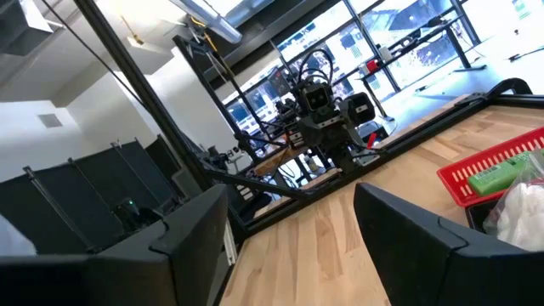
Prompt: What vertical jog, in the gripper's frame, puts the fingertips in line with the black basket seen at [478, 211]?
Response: It's 11.9 cm down in the gripper's frame.

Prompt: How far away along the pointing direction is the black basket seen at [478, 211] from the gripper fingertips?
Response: 17.6 cm.

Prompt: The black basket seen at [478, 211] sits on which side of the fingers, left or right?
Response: The black basket seen at [478, 211]? right.

